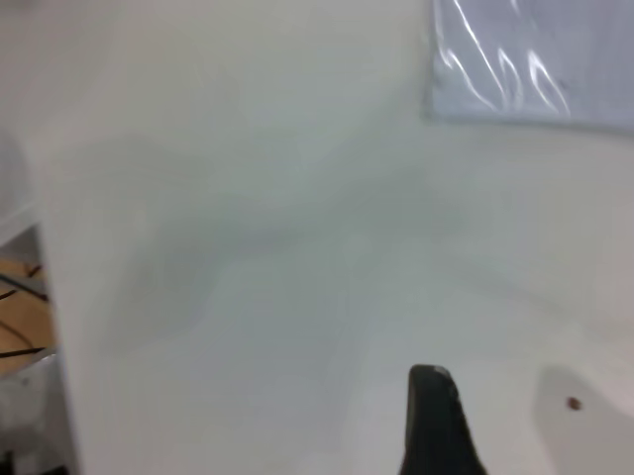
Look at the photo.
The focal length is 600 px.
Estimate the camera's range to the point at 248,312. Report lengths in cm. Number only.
27.7
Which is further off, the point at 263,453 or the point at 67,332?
point at 67,332
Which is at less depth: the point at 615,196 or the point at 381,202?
point at 615,196
